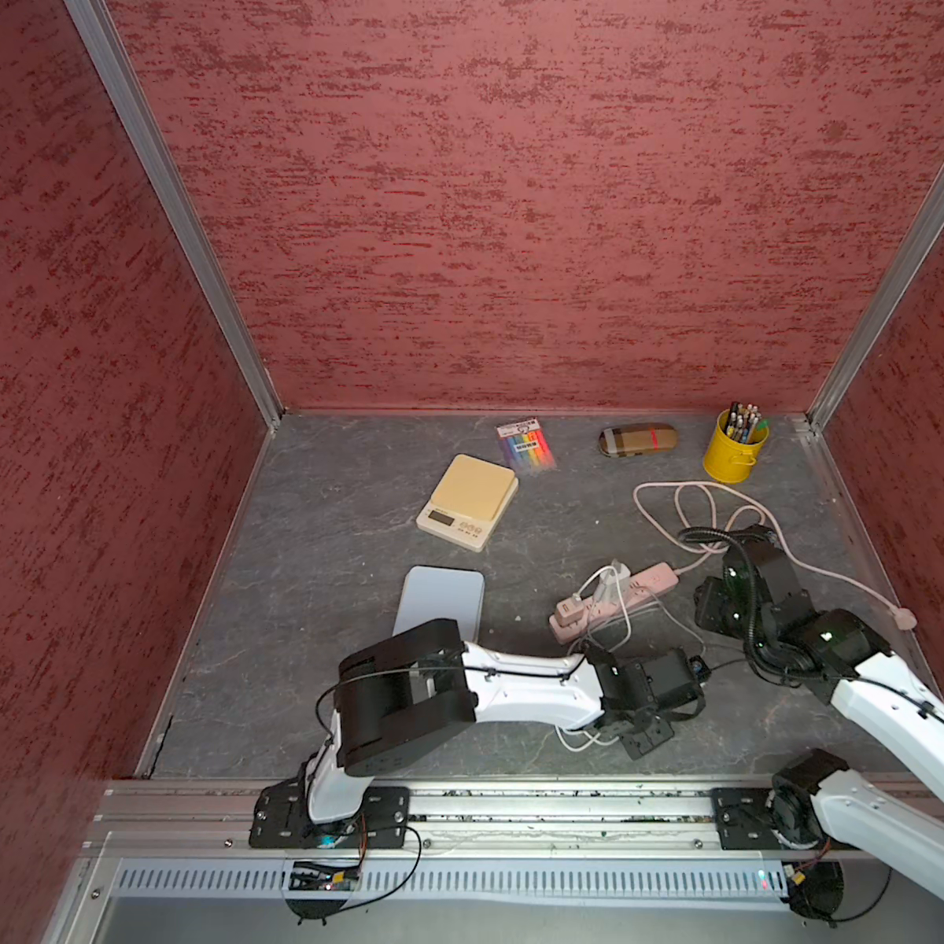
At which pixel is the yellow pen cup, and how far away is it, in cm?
(739, 430), 100.1 cm
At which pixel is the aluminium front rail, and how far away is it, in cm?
(446, 817), 76.7 cm
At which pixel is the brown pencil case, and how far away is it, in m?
(619, 440), 1.148 m
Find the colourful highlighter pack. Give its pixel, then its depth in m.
(525, 445), 1.157 m
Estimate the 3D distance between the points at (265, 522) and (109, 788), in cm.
44.7
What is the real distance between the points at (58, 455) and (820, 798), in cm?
96.8
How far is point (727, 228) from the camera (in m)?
0.939
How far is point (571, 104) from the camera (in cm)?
79.8
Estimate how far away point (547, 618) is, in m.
0.920
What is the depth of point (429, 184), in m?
0.879
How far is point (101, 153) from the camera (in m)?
0.771
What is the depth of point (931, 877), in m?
0.516
